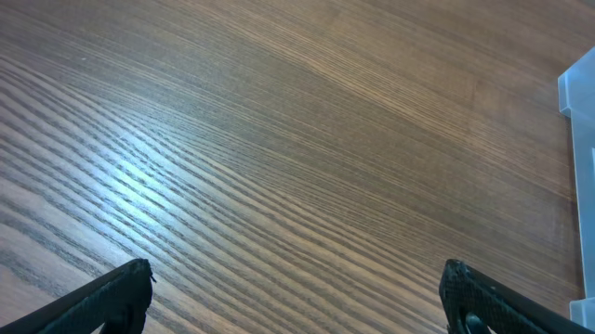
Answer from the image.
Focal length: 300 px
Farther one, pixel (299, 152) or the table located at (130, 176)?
pixel (299, 152)
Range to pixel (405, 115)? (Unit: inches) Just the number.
10.7
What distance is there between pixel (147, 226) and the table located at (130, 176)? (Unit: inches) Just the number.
1.4
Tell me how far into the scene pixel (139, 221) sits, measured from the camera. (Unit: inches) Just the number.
7.3
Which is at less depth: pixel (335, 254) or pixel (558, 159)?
pixel (335, 254)
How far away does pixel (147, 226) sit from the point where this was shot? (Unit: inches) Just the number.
7.2
